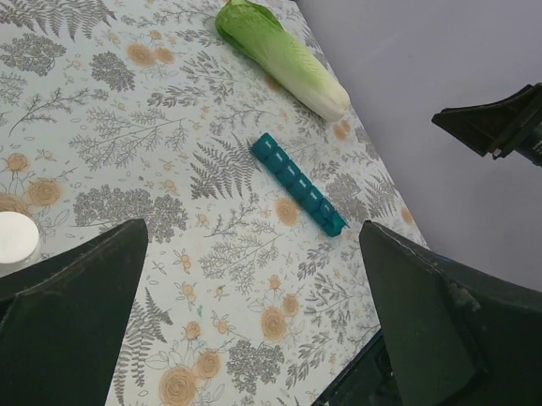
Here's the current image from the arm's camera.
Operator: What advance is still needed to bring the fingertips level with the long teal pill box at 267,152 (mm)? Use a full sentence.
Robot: The remaining forward travel before the fingers are even with the long teal pill box at 267,152 is 323 millimetres.
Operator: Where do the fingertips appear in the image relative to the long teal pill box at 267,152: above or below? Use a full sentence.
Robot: The fingertips appear below the long teal pill box at 267,152 in the image.
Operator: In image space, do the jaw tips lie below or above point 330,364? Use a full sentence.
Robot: In the camera image, the jaw tips are above point 330,364.
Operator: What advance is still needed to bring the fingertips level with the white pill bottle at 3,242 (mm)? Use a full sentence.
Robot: The remaining forward travel before the fingers are even with the white pill bottle at 3,242 is 48 millimetres.
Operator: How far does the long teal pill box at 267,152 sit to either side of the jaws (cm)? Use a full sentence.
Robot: The left-right offset of the long teal pill box at 267,152 with respect to the end effector is 1.6 centimetres right.
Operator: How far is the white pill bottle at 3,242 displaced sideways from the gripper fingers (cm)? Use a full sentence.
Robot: Taken left-right from the claw, the white pill bottle at 3,242 is located 17.6 centimetres left.
